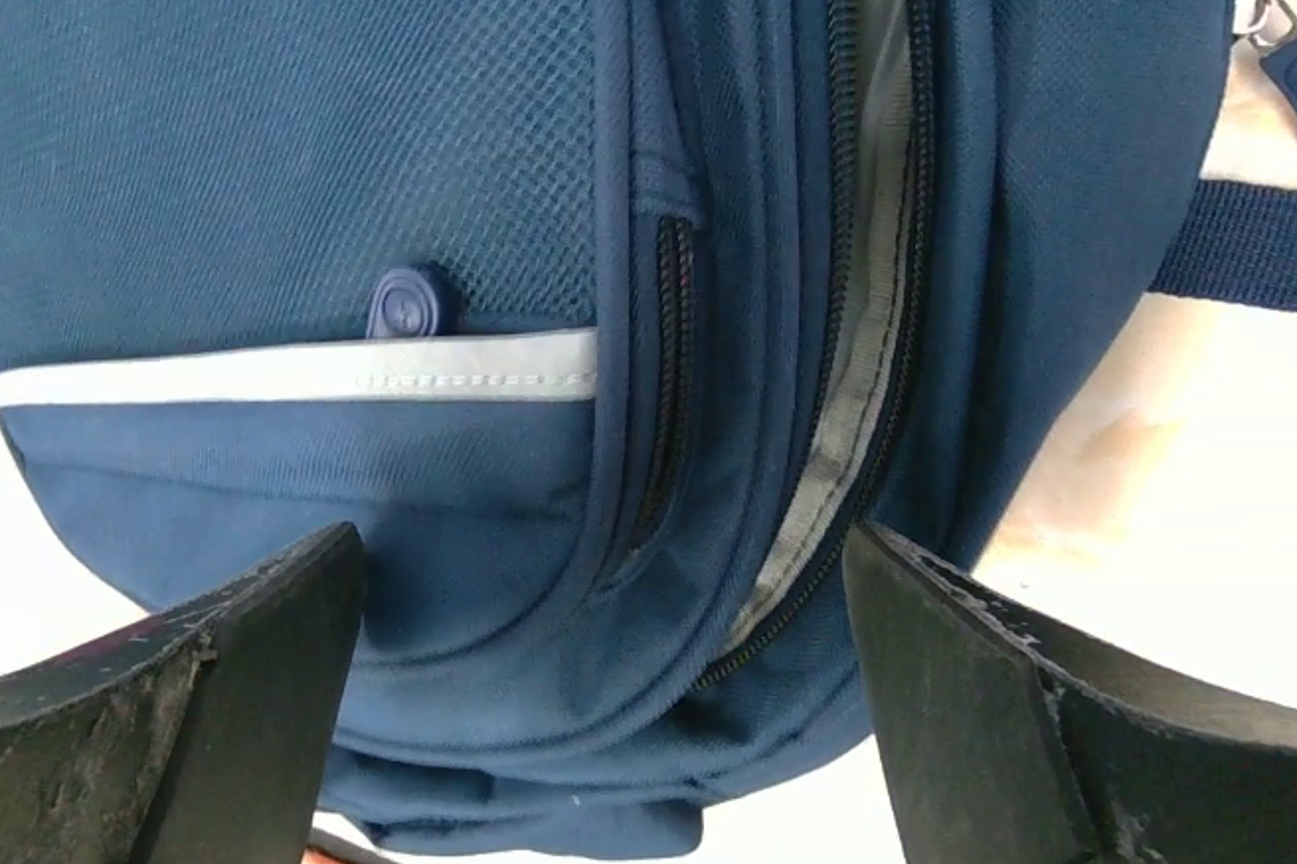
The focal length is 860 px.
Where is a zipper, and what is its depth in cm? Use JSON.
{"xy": [677, 248], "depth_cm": 12.3}
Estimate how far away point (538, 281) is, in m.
0.125
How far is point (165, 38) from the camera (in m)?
0.162
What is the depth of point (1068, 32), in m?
0.128
